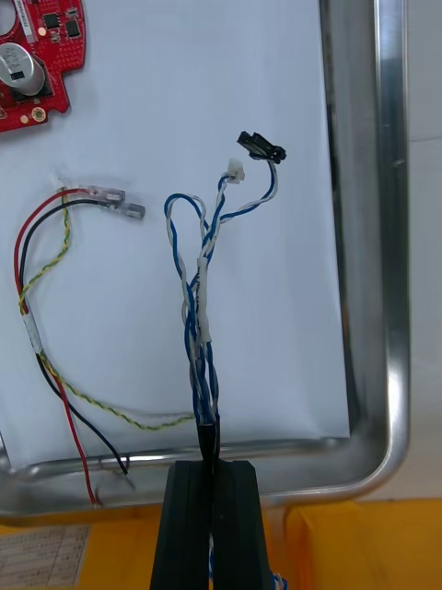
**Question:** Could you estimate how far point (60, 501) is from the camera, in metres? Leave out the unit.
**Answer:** 0.212

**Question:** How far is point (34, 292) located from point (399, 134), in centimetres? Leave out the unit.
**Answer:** 18.9

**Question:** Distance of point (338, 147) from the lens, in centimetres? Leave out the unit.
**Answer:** 16.6

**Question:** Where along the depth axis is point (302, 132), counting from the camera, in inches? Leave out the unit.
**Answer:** 6.6

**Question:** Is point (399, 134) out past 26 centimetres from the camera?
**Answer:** no

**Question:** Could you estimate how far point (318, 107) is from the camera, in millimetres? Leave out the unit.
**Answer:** 164

